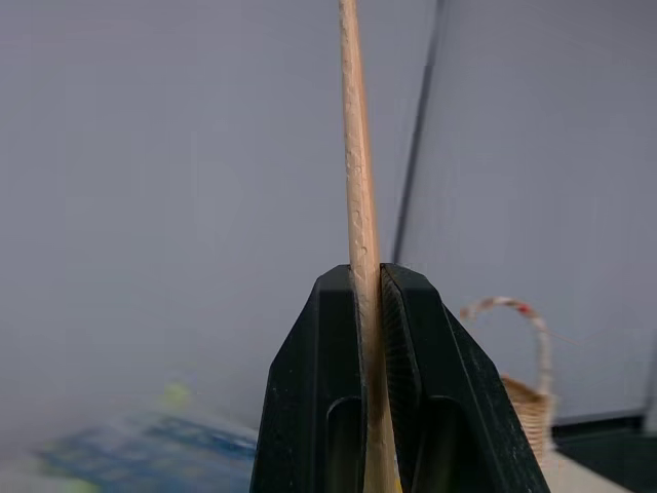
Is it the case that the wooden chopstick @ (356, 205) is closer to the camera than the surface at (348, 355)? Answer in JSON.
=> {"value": false}
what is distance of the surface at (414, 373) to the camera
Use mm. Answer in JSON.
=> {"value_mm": 64}
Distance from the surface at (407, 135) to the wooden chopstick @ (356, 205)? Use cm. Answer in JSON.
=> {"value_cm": 81.9}
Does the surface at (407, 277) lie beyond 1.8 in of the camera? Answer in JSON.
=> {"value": true}
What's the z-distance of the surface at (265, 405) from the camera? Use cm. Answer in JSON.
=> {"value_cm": 6.1}
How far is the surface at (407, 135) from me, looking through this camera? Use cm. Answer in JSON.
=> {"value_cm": 86.7}
